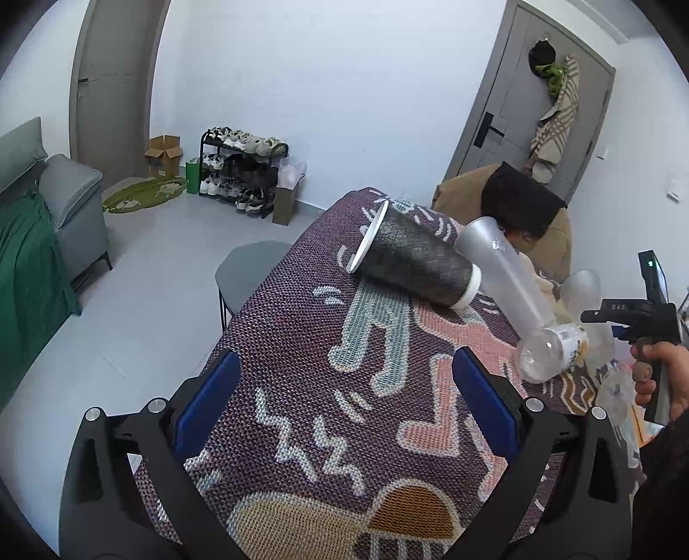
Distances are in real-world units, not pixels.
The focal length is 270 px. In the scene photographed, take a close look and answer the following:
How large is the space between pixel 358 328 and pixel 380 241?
0.277 feet

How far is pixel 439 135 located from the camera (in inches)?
53.49

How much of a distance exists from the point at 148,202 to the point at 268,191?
3.287ft

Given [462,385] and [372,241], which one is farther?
[372,241]

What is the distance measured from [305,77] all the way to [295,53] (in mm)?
203

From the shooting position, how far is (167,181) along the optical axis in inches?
73.28

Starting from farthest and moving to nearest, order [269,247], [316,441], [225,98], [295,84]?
[225,98], [295,84], [269,247], [316,441]

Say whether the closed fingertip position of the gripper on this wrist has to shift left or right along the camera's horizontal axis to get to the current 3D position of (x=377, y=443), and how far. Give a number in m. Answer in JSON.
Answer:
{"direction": "right", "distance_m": 0.025}

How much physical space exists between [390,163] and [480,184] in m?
0.811

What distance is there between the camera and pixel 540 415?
0.186 feet

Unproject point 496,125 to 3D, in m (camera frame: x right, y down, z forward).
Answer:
(0.911, -0.899, 1.203)

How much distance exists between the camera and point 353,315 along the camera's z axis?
0.835 feet

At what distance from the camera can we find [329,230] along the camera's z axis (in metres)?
0.334

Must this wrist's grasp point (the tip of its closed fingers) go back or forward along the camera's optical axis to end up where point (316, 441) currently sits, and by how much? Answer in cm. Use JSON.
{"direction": "forward", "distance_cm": 2.4}

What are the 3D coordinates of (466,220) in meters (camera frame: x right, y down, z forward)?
(0.460, -0.209, 0.907)

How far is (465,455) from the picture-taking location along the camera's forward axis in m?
0.163

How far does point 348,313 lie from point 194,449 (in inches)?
7.90

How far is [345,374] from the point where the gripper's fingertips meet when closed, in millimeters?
84

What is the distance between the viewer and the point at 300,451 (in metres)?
0.145

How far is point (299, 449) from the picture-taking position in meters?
0.146

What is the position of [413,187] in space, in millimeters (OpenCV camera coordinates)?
(445, -568, 1598)

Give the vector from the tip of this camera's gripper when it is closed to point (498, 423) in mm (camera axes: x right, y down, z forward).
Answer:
(51, 14, -64)

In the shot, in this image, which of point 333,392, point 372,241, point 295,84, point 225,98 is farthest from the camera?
point 225,98

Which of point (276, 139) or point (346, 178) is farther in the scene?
point (346, 178)

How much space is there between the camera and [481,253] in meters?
0.349

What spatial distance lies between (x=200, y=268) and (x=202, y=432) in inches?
56.24

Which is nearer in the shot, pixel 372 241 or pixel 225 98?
pixel 372 241
